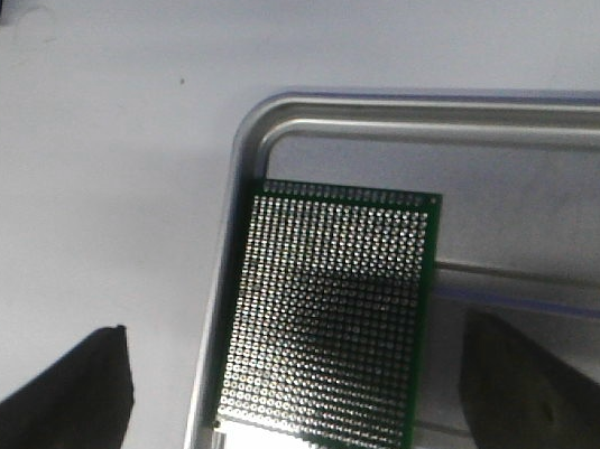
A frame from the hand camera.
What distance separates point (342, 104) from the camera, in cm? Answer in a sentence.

Looking through the camera, point (342, 104) is about 17.3 cm away.

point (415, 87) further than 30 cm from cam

No.

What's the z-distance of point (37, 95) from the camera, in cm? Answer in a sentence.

The depth of point (37, 95) is 22.0 cm.

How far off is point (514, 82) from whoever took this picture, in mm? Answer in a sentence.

Relative to the camera, point (514, 82) sits at a depth of 166 mm.

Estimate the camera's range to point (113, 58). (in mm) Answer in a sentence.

The camera is separated from point (113, 58) by 212 mm.

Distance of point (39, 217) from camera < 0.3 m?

Yes.

